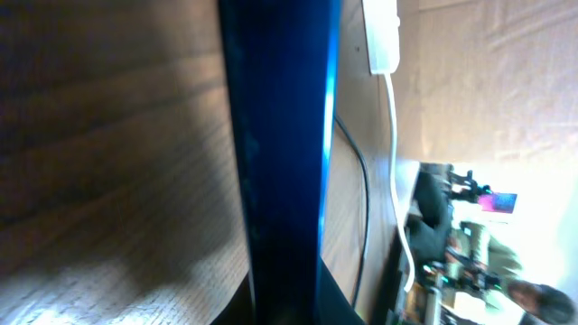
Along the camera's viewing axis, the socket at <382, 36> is 31.8 centimetres out.
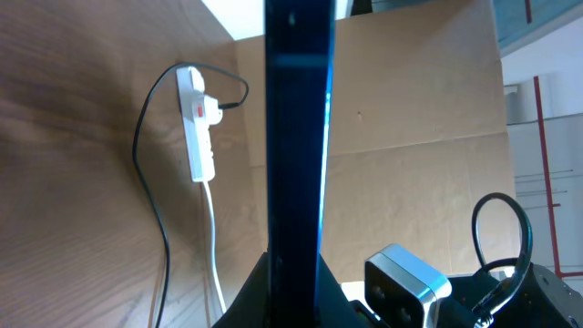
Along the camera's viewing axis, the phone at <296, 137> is 5.2 centimetres out.
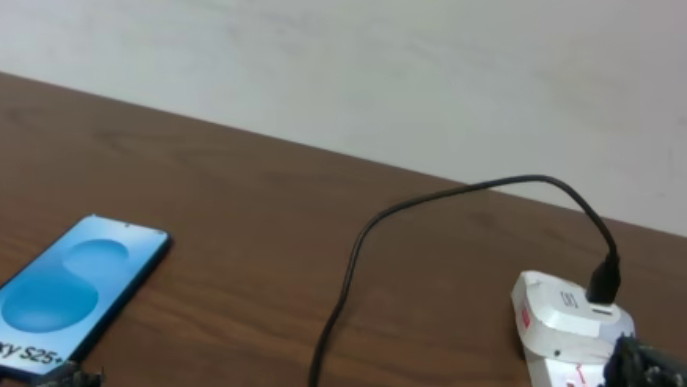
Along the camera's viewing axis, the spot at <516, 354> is 37.6 centimetres out.
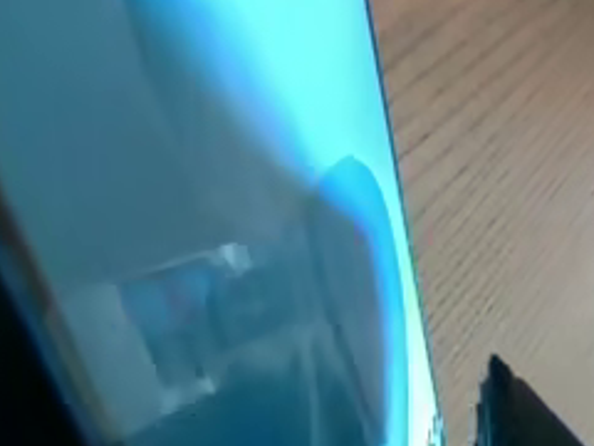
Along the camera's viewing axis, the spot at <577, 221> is 20.7 centimetres out.
